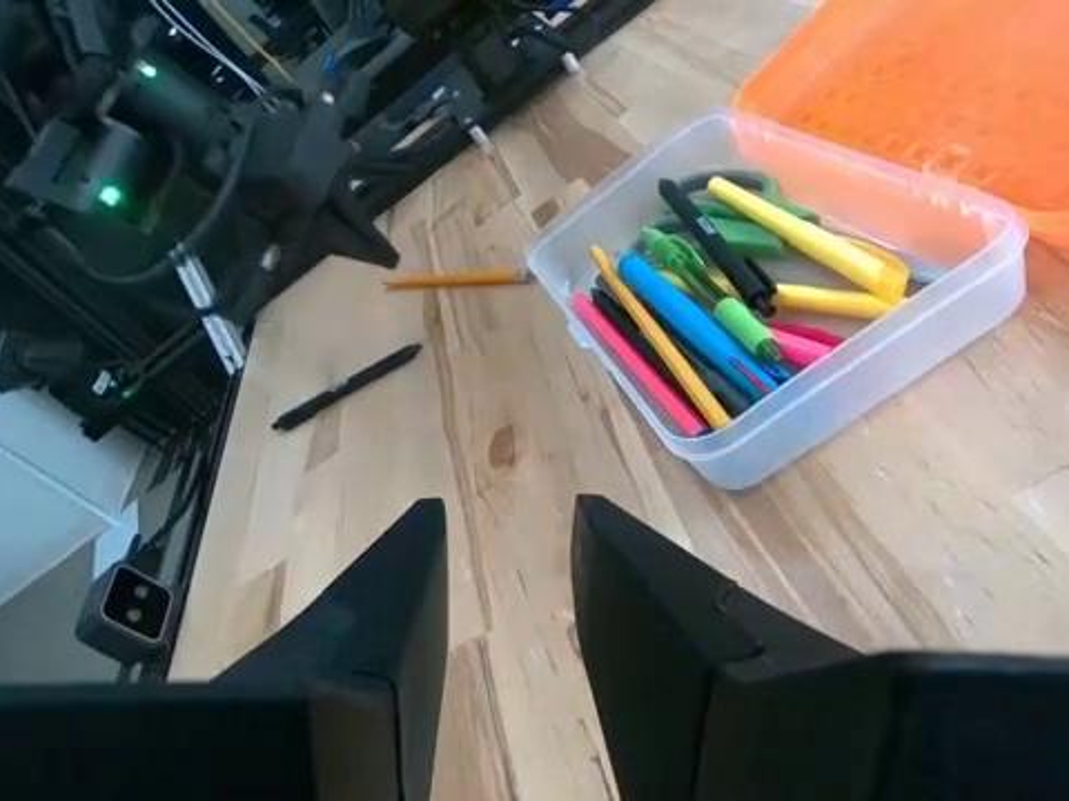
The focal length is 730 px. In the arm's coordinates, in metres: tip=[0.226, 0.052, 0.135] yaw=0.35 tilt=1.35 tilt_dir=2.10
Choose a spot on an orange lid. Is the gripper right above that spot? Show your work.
Orange lid: at (974, 90)
Where the gripper would land: below the picture
Error right in the picture ~ 0.174 m
Error up in the picture ~ 0.258 m
Picture right, in the arm's axes = (cos(yaw), sin(yaw)) = (cos(0.35), sin(0.35)) = (0.939, 0.343)
Picture up, in the arm's axes = (-sin(yaw), cos(yaw)) = (-0.343, 0.939)
Move = error right * picture right + error up * picture up = 0.174 * (0.939, 0.343) + 0.258 * (-0.343, 0.939) = (0.075, 0.302) m
Goal = tip + move = (0.226, 0.052) + (0.075, 0.302) = (0.301, 0.354) m
Length of the move = sqrt(0.075**2 + 0.302**2) = 0.311 m
Lined up (within 0.02 m)? 0.311 >= 0.02, so no
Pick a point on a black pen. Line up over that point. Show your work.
Black pen: at (401, 357)
Where the gripper would land: below the picture
Error right in the picture ~ -0.153 m
Error up in the picture ~ 0.345 m
Picture right, in the arm's axes = (cos(yaw), sin(yaw)) = (cos(0.35), sin(0.35)) = (0.939, 0.343)
Picture up, in the arm's axes = (-sin(yaw), cos(yaw)) = (-0.343, 0.939)
Move = error right * picture right + error up * picture up = -0.153 * (0.939, 0.343) + 0.345 * (-0.343, 0.939) = (-0.262, 0.271) m
Goal = tip + move = (0.226, 0.052) + (-0.262, 0.271) = (-0.036, 0.323) m
Length of the move = sqrt((-0.262)**2 + 0.271**2) = 0.377 m
Already lined up (within 0.02 m)? 0.377 >= 0.02, so no
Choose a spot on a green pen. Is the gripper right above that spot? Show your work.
Green pen: at (673, 254)
Where the gripper would land: below the picture
Error right in the picture ~ 0.034 m
Error up in the picture ~ 0.244 m
Picture right, in the arm's axes = (cos(yaw), sin(yaw)) = (cos(0.35), sin(0.35)) = (0.939, 0.343)
Picture up, in the arm's axes = (-sin(yaw), cos(yaw)) = (-0.343, 0.939)
Move = error right * picture right + error up * picture up = 0.034 * (0.939, 0.343) + 0.244 * (-0.343, 0.939) = (-0.052, 0.241) m
Goal = tip + move = (0.226, 0.052) + (-0.052, 0.241) = (0.174, 0.293) m
Length of the move = sqrt((-0.052)**2 + 0.241**2) = 0.247 m
Lined up (within 0.02 m)? 0.247 >= 0.02, so no
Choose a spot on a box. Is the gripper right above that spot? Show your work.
Box: at (929, 219)
Where the gripper would land: below the picture
Error right in the picture ~ 0.117 m
Error up in the picture ~ 0.177 m
Picture right, in the arm's axes = (cos(yaw), sin(yaw)) = (cos(0.35), sin(0.35)) = (0.939, 0.343)
Picture up, in the arm's axes = (-sin(yaw), cos(yaw)) = (-0.343, 0.939)
Move = error right * picture right + error up * picture up = 0.117 * (0.939, 0.343) + 0.177 * (-0.343, 0.939) = (0.049, 0.206) m
Goal = tip + move = (0.226, 0.052) + (0.049, 0.206) = (0.275, 0.258) m
Length of the move = sqrt(0.049**2 + 0.206**2) = 0.212 m
Lined up (within 0.02 m)? 0.212 >= 0.02, so no
